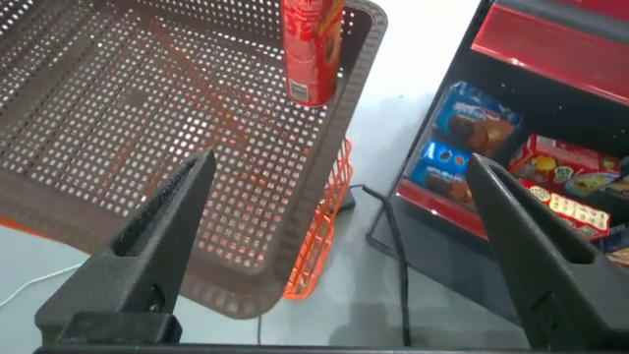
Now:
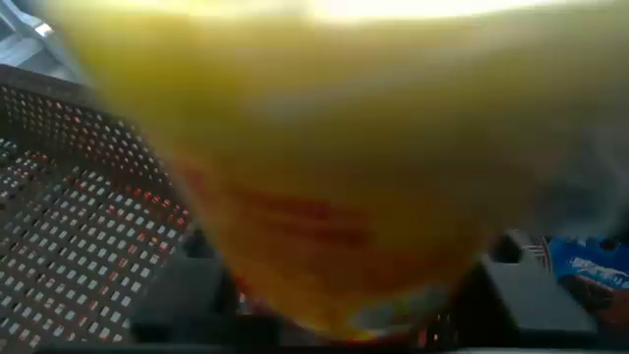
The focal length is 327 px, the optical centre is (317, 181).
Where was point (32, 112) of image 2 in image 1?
out of view
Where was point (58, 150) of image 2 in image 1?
out of view
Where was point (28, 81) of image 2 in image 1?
out of view
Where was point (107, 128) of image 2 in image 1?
out of view
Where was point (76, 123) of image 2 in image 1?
out of view
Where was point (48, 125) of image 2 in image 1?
out of view
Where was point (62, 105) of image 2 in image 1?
out of view
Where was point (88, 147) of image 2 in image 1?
out of view
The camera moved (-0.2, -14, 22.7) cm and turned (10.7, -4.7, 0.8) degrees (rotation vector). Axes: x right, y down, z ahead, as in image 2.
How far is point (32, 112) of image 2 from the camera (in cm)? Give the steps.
Same point in image 1: out of view, so can't triangulate
Depth by eye ~ 28.0 cm
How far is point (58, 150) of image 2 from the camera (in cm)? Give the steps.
Same point in image 1: out of view, so can't triangulate
Depth by eye ~ 30.4 cm
